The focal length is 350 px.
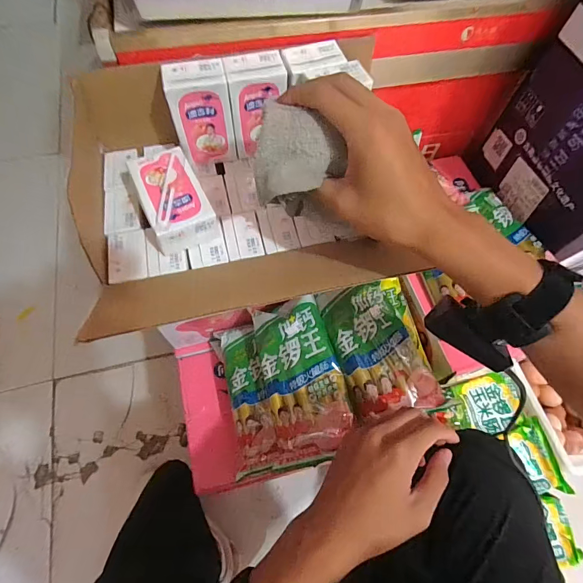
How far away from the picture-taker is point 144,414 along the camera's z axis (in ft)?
2.848

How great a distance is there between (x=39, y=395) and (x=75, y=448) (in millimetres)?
162

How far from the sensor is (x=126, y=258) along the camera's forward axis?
38.9cm

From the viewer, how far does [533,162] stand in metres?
0.509

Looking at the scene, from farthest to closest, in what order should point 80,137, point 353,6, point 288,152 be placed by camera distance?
point 353,6 → point 80,137 → point 288,152

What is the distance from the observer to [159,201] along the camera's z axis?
0.373 metres

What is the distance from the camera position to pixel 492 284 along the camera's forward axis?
242 mm

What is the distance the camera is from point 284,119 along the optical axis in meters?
0.259

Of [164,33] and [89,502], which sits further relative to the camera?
[89,502]

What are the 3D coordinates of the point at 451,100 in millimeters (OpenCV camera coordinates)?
(246, -293, 544)

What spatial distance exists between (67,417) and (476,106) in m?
1.072

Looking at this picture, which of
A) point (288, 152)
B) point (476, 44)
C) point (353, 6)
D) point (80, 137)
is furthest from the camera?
point (476, 44)

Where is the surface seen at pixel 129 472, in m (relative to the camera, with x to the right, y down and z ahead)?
(-0.371, 0.414, 0.810)

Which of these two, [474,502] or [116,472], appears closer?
[474,502]

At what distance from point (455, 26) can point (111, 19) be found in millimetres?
398

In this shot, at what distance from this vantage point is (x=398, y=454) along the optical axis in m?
0.286

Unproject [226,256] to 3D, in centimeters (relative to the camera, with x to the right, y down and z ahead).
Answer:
(-7.3, -4.0, 39.8)

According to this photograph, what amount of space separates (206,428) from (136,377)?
18.47 inches

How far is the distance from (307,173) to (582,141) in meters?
0.400

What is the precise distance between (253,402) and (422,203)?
347 millimetres

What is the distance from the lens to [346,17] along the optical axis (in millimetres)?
400

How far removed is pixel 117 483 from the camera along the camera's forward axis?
79.9 centimetres
